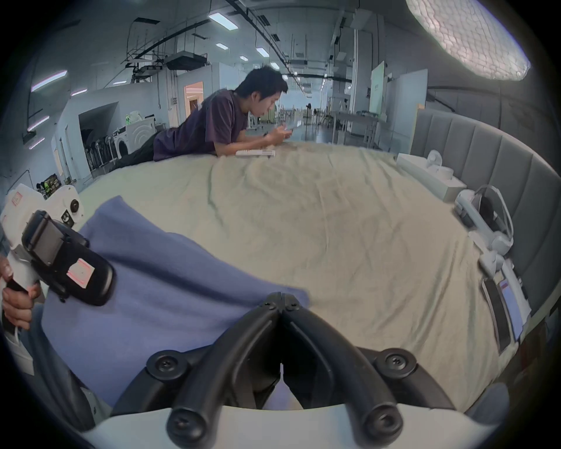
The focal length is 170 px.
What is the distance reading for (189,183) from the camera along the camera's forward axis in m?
0.403

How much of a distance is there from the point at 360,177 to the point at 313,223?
29.0 centimetres

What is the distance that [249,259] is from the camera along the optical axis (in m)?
0.214

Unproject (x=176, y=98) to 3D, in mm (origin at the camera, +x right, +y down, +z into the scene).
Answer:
(-4452, -5436, 4838)

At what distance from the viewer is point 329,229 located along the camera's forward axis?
0.873 ft

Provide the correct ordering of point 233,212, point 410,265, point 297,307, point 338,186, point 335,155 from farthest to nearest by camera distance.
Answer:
1. point 335,155
2. point 338,186
3. point 233,212
4. point 410,265
5. point 297,307

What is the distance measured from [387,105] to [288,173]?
13.360 feet

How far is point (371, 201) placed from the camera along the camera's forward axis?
343 millimetres

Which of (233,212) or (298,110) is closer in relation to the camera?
(233,212)

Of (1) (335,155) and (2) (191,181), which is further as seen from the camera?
(1) (335,155)

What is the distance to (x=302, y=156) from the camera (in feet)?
1.967

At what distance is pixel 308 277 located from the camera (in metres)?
0.194

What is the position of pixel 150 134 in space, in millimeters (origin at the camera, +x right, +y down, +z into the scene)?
(-2044, -1428, 1846)

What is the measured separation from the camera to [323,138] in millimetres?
3766

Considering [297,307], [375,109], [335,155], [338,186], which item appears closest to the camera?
[297,307]

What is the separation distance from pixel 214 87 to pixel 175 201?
7.473 m

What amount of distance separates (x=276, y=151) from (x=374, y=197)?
0.455 meters

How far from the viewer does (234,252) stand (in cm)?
22.2

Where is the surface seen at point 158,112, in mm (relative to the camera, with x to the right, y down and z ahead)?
(-5109, -4710, 4665)

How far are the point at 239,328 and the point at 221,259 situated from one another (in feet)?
0.520

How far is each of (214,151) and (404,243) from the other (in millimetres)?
823

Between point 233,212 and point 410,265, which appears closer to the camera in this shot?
point 410,265

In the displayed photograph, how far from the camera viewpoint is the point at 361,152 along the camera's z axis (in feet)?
2.410
